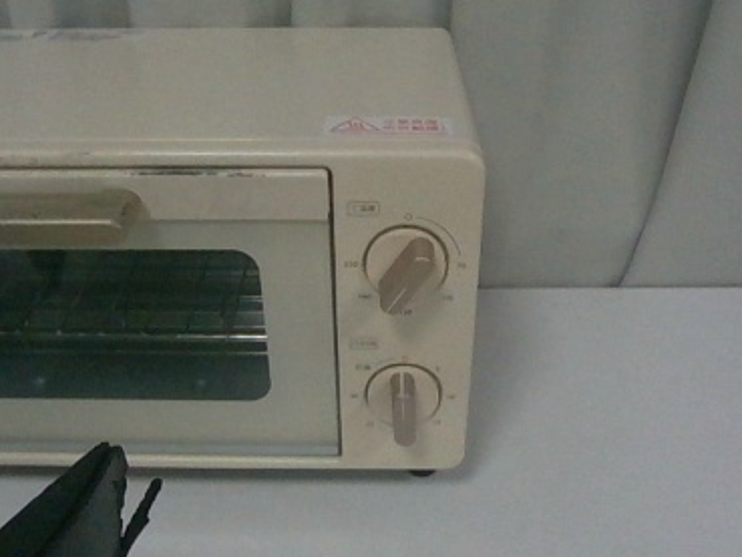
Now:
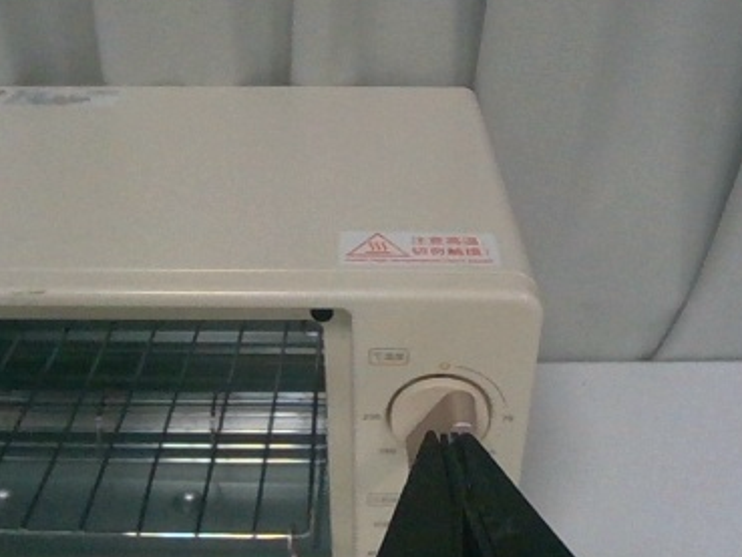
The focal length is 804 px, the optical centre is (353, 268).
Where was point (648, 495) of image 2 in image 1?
[606, 390]
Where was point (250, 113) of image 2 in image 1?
[255, 46]
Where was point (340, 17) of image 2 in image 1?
out of view
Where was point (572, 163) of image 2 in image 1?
[537, 98]
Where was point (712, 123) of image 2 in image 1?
[659, 61]
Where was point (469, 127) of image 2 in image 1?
[441, 54]
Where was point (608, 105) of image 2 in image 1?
[566, 44]
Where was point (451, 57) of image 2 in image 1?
[429, 2]
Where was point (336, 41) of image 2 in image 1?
out of view
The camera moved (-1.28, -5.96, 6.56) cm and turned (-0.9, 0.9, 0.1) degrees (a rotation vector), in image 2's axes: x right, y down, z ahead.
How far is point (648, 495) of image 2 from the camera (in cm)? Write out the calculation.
Match in image 1: (606, 390)
Lens distortion: small
Without the rotation = (606, 390) rotated by (0.9, -0.9, -0.1) degrees = (592, 376)
Disparity in y = 376 − 495 = -119 px
Pixels from centre = 376 − 268 = 108 px
Depth = (focal length × move down − pixels from centre × move ahead) / disparity = (804 × (-5.96) − 108 × 6.56) / (-119) = (-4791.84 − 708.48) / (-119) = -5500.32 / (-119) = 46.2 cm
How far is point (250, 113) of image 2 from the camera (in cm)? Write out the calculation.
Match in image 1: (255, 46)
Lens distortion: small
Without the rotation = (255, 46) rotated by (0.9, -0.9, -0.1) degrees = (241, 32)
Disparity in y = 32 − 113 = -81 px
Pixels from centre = 32 − 268 = -236 px
Depth = (focal length × move down − pixels from centre × move ahead) / disparity = (804 × (-5.96) − (-236) × 6.56) / (-81) = (-4791.84 − (-1548.16)) / (-81) = -3243.68 / (-81) = 40.0 cm
